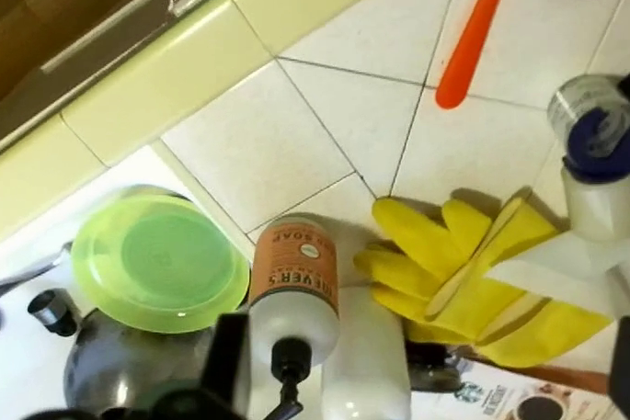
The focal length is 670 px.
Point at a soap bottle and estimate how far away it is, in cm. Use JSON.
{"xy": [294, 261], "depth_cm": 48.7}
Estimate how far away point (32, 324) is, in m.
0.832
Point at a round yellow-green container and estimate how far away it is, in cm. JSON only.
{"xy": [160, 268], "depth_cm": 73.0}
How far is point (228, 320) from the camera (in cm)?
15.1
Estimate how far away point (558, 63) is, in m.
0.462
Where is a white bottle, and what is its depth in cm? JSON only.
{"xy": [364, 371], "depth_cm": 50.5}
